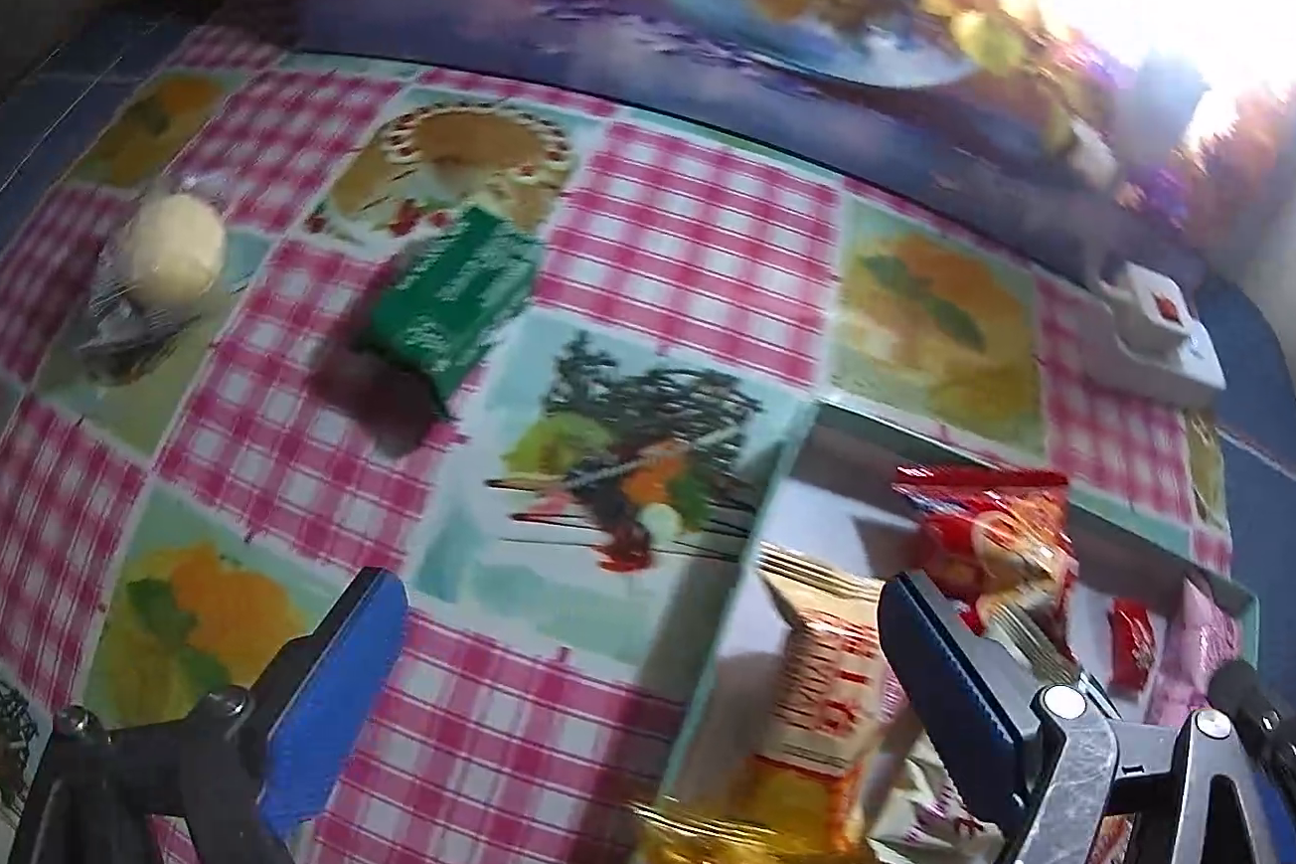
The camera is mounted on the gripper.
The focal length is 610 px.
Q1. Which of the checkered cloth at pixel 677,241 or the green packet at pixel 433,326 would throw a shadow covering more area if both stood equally far from a single light?
A1. the checkered cloth

Q2. Would making a life-size cutout of the checkered cloth at pixel 677,241 as large as the green packet at pixel 433,326 really is require scaling it up?
A2. no

